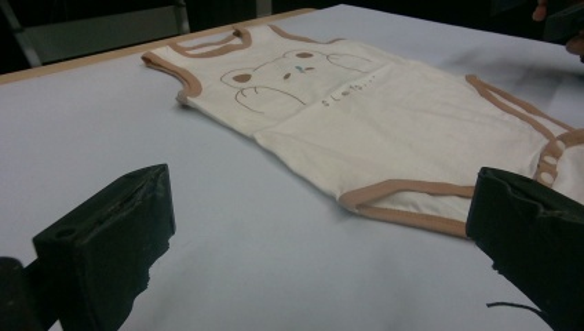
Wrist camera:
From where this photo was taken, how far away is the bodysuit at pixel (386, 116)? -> approx. 27.8 centimeters
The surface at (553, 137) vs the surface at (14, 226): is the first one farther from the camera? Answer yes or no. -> yes
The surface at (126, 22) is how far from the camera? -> approx. 160.6 centimeters
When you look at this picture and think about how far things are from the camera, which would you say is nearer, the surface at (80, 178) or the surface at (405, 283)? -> the surface at (405, 283)
